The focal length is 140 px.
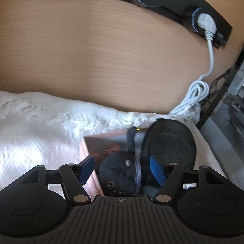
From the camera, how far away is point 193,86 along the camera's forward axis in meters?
0.329

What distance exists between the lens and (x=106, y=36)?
0.214m

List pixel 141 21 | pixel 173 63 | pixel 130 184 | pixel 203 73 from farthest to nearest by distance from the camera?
1. pixel 203 73
2. pixel 173 63
3. pixel 141 21
4. pixel 130 184

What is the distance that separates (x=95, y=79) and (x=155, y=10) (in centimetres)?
18.1

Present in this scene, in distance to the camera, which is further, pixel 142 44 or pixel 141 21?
pixel 142 44

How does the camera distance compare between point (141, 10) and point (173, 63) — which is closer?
point (141, 10)

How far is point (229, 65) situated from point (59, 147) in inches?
21.17

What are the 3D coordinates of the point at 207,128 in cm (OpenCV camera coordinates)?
(24.1, 1.7, 34.6)

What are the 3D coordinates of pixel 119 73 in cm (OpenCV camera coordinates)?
(-0.6, -9.9, 27.8)

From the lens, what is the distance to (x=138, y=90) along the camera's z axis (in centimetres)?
32.5

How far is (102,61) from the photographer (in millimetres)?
247

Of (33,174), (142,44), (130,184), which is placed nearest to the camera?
(33,174)

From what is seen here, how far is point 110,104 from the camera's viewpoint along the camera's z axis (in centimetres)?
32.7

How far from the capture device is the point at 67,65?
230 millimetres

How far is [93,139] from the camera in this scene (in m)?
0.251

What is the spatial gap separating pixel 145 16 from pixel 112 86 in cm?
16.3

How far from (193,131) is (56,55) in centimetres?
39.2

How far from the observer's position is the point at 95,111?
281 mm

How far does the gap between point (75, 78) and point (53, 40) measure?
9.0 centimetres

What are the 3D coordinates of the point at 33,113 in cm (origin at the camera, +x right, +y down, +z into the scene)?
(-15.9, -1.5, 21.5)

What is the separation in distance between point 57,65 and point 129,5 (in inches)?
6.56

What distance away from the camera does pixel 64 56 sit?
0.216 m

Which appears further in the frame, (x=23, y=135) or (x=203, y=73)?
(x=203, y=73)
